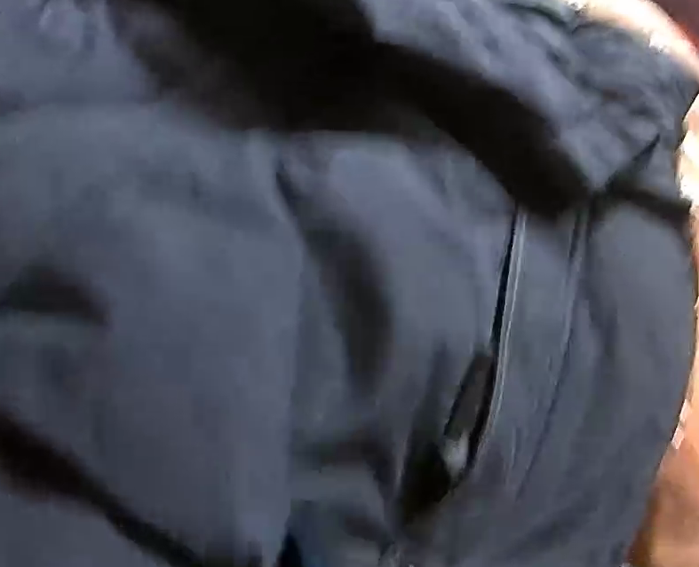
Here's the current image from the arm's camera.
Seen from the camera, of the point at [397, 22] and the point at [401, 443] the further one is the point at [397, 22].
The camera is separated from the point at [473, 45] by 272 mm.
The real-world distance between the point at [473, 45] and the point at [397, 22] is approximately 48 mm.
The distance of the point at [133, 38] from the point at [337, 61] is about 102 mm.
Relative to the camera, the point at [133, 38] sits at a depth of 239 mm.
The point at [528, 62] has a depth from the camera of 302 mm.
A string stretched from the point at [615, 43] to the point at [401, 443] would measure 427 mm.
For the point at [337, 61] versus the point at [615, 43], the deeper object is the point at [615, 43].
